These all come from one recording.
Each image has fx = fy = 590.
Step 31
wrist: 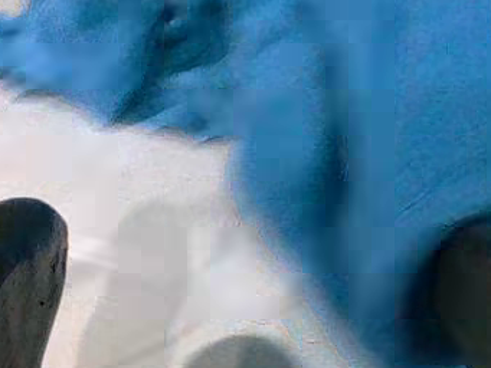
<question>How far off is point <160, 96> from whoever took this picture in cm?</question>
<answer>Close to 22.0 cm.</answer>
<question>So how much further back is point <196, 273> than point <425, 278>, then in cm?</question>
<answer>It's 5.8 cm deeper.</answer>
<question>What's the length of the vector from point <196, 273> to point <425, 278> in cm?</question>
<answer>Around 7.3 cm, point to point.</answer>
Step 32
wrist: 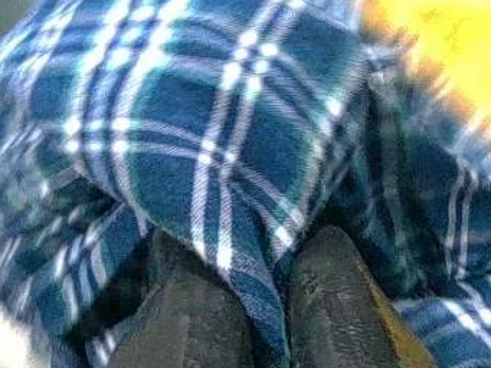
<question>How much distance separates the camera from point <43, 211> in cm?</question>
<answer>About 11.4 cm from the camera.</answer>
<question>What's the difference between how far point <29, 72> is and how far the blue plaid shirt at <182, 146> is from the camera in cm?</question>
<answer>2.2 cm.</answer>
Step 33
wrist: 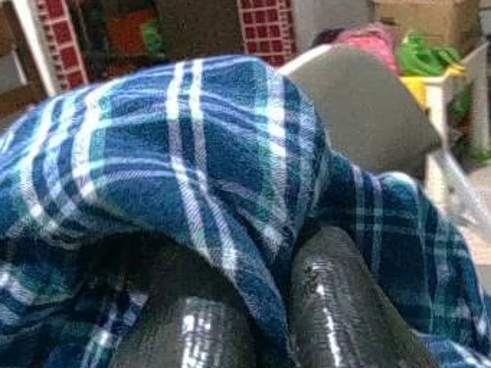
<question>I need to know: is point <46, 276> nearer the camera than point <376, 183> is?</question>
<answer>Yes</answer>
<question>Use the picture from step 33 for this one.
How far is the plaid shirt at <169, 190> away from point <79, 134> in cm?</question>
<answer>That's roughly 2.0 cm.</answer>
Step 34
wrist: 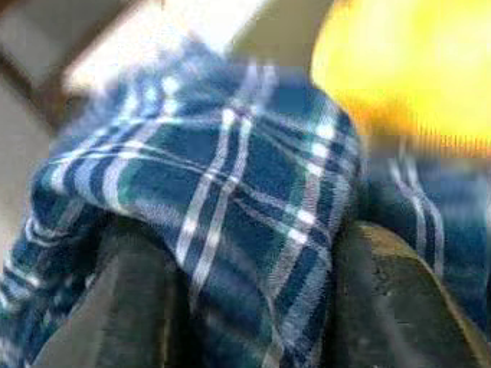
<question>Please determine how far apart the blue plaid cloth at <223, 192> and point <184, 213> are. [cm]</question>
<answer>Around 0.8 cm.</answer>
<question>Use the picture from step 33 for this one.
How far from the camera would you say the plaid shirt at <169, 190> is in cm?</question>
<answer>The depth is 7.0 cm.</answer>
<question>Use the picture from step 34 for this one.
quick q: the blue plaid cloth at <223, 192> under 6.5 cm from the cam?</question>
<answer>No</answer>
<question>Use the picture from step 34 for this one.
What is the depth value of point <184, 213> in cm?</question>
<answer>The camera is 7.9 cm from point <184, 213>.</answer>
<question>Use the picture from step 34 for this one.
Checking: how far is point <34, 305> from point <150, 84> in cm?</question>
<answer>They're about 4.7 cm apart.</answer>
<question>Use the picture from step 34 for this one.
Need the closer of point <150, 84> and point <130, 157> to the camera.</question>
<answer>point <130, 157></answer>
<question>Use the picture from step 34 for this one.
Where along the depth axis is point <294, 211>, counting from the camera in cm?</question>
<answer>Point <294, 211> sits about 8.6 cm away.</answer>
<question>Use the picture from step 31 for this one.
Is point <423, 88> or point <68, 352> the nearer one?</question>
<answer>Point <423, 88>, by the look of it.</answer>
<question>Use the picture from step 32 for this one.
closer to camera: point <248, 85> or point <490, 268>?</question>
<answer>Point <248, 85>, I think.</answer>
